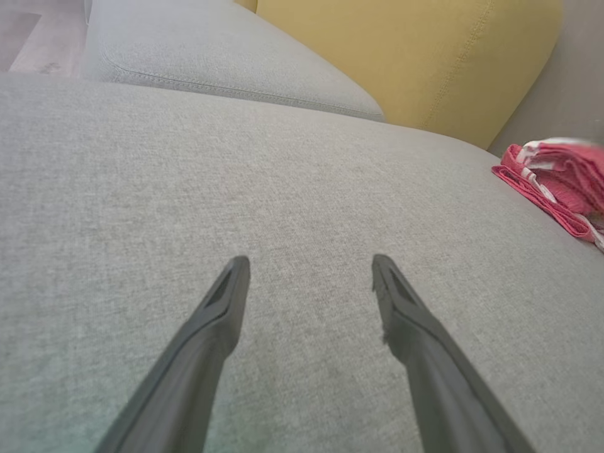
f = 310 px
Comparing how far the spot at pixel (x=57, y=313) and the spot at pixel (x=135, y=189) are from the camera, the farther is the spot at pixel (x=135, y=189).
In camera coordinates, the spot at pixel (x=270, y=129) has a depth of 26.2 centimeters.
Judging by eye, the spot at pixel (x=173, y=208) is 14.9 centimeters from the camera.
